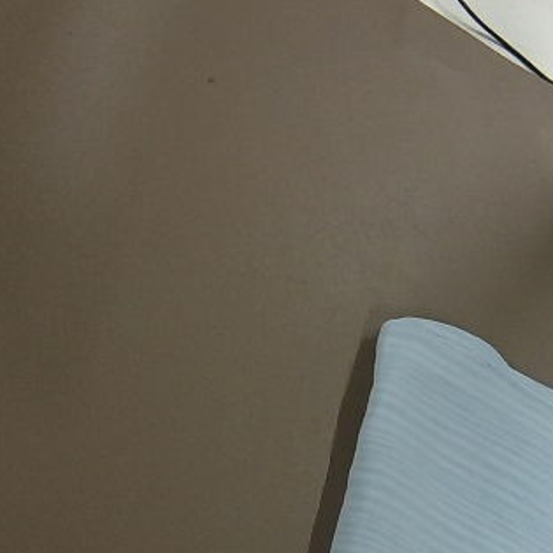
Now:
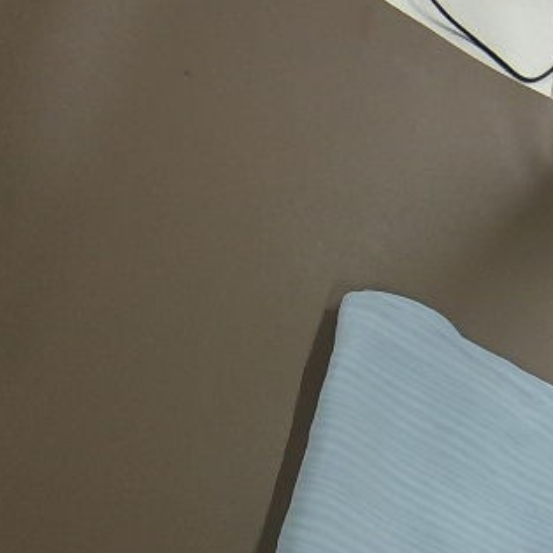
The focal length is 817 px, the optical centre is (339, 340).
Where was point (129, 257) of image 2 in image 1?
[150, 285]
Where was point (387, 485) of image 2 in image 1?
[433, 533]
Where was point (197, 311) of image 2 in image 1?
[226, 344]
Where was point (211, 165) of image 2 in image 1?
[239, 182]
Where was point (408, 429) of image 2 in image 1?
[454, 470]
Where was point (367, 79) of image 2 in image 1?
[403, 86]
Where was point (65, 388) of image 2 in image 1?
[82, 435]
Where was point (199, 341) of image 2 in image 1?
[228, 377]
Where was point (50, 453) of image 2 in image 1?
[65, 510]
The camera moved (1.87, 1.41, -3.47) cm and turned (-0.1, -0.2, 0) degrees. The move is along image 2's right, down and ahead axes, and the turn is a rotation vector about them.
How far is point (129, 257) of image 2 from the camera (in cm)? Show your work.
In image 1: (150, 285)
Lens distortion: small
Corrected for the turn = (150, 285) rotated by (0.1, 0.2, 0) degrees = (153, 284)
Shift in y = 284 − 257 = 27 px
Pixels from centre = 284 − 340 = -56 px
Depth = (focal length × move down − pixels from centre × move ahead) ÷ shift = (817 × 1.41 − (-56) × (-3.47)) ÷ 27 = (1151.97 − 194.32) ÷ 27 = 957.65 ÷ 27 = 35.5 cm
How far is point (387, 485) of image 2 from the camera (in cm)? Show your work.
In image 1: (433, 533)
Lens distortion: small
Corrected for the turn = (433, 533) rotated by (0.1, 0.2, 0) degrees = (436, 532)
Shift in x = 436 − 387 = 49 px
Pixels from centre = 436 − 339 = 97 px
Depth = (focal length × move right − pixels from centre × move ahead) ÷ shift = (817 × 1.87 − 97 × (-3.47)) ÷ 49 = (1527.79 − (-336.59)) ÷ 49 = 1864.38 ÷ 49 = 38.0 cm
